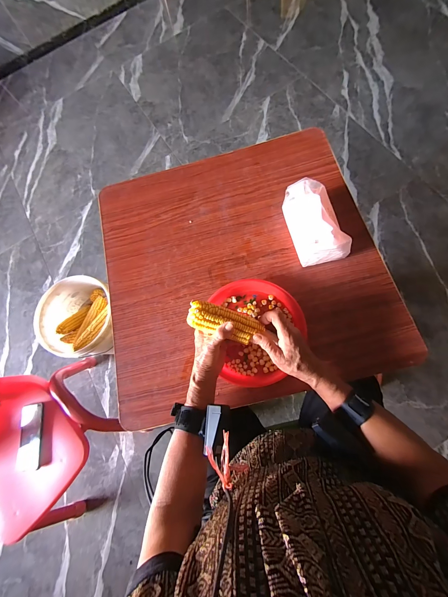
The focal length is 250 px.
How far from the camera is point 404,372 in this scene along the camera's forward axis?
89.4 cm

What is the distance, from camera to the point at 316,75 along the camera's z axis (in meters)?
1.360

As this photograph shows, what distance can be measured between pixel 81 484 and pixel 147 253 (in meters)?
0.835

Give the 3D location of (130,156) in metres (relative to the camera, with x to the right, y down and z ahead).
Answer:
(-0.480, -0.731, 1.273)

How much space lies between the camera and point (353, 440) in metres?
0.368

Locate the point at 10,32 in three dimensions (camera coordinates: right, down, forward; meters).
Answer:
(-1.313, -1.635, 1.521)

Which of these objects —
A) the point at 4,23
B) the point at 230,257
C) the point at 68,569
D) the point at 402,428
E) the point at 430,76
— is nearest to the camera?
the point at 402,428

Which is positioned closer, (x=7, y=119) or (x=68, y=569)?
(x=68, y=569)

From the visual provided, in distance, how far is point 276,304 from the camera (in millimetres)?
503

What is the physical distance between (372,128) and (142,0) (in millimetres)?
1815

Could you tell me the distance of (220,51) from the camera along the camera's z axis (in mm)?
1492

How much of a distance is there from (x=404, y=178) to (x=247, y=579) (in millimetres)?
1484

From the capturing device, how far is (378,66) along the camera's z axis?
4.493ft

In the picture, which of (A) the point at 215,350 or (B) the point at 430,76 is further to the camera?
(B) the point at 430,76

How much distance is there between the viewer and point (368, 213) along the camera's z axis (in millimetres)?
1102

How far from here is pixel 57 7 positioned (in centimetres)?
155.0

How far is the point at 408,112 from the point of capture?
4.166ft

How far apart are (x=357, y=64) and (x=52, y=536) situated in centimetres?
251.9

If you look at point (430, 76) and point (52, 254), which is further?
point (430, 76)

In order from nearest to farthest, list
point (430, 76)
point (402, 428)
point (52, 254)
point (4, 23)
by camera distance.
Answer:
1. point (402, 428)
2. point (52, 254)
3. point (430, 76)
4. point (4, 23)

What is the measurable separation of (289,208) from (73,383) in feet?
3.163

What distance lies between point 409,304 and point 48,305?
1337 mm

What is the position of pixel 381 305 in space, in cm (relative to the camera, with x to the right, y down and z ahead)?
(30.9, 1.4, 48.7)
